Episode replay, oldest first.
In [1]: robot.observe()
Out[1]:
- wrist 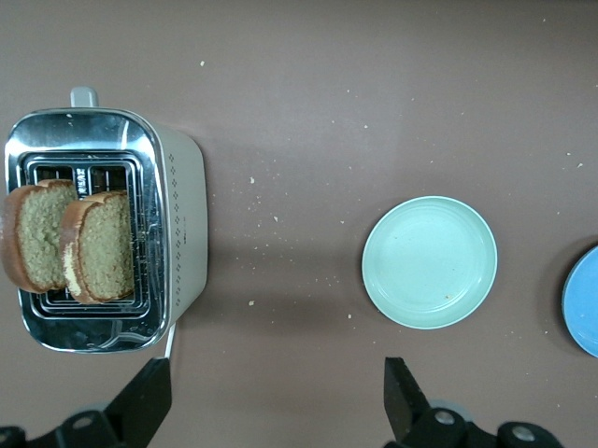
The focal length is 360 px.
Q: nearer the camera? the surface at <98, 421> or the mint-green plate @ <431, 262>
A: The closer one is the surface at <98, 421>.
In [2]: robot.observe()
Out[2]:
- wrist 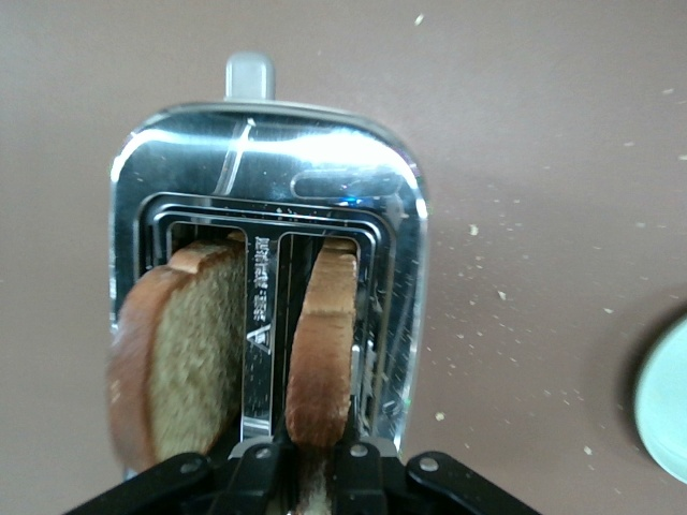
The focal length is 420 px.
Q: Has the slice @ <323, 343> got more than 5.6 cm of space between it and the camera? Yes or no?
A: yes
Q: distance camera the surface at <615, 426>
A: I'd say 40.1 cm.
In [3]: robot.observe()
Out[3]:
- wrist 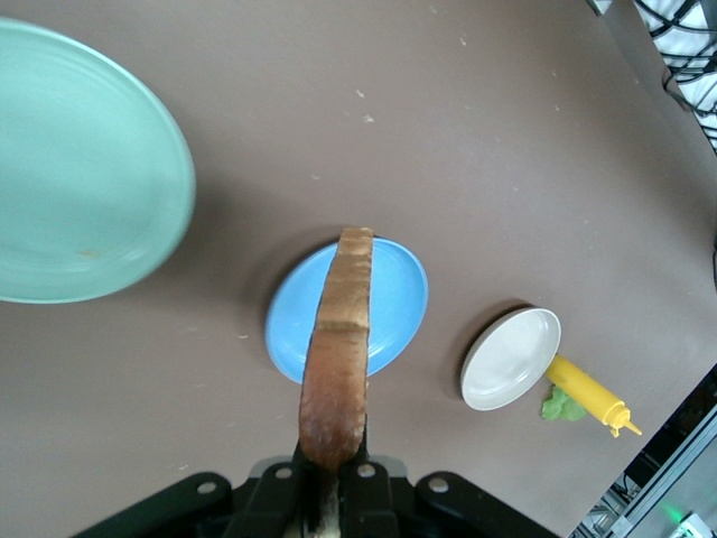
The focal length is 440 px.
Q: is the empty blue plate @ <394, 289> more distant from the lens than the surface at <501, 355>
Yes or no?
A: no
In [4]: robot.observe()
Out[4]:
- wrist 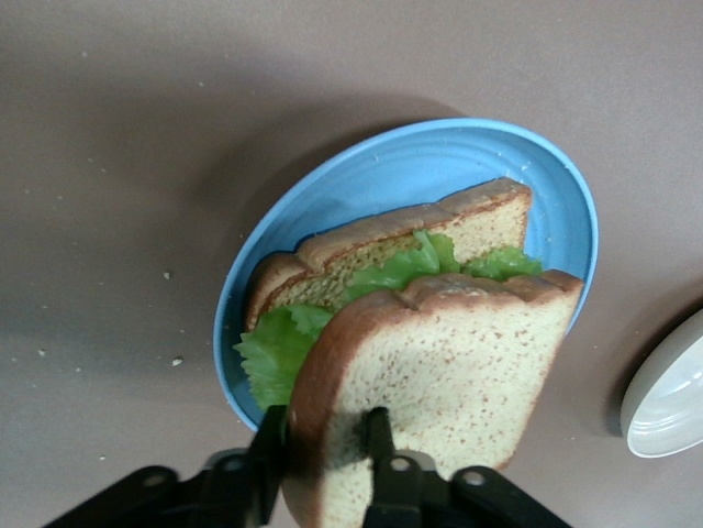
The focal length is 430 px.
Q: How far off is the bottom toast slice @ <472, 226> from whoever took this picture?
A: Its depth is about 19.5 cm.
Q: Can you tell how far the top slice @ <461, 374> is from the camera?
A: Its depth is about 16.4 cm.
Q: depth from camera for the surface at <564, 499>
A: 46.3 cm or so.
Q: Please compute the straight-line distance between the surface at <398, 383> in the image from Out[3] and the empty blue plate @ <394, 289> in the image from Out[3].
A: About 17.7 cm apart.
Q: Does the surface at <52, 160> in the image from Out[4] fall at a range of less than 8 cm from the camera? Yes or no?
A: no
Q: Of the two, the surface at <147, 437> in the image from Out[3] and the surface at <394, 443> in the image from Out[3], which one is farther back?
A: Looks like the surface at <394, 443> in the image from Out[3].
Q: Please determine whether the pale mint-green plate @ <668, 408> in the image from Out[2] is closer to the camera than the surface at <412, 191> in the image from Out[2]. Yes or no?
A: no
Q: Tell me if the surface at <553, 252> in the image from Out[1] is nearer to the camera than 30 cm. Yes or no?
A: no
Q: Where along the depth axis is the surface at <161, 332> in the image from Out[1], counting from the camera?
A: The camera is 37.2 cm from the surface at <161, 332> in the image from Out[1].
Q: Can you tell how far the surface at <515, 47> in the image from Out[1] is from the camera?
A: Close to 51.2 cm.
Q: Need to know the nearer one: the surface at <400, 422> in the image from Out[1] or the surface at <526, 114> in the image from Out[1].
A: Looks like the surface at <400, 422> in the image from Out[1].
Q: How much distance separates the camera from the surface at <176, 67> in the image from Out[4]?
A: Somewhere near 14.4 cm.
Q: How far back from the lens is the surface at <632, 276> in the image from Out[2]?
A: 36.9 cm or so.
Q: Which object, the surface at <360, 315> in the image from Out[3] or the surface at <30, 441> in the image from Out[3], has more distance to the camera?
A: The surface at <30, 441> in the image from Out[3] is the farther one.
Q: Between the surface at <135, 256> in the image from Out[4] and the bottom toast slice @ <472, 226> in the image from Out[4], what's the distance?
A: I get 14.6 cm.
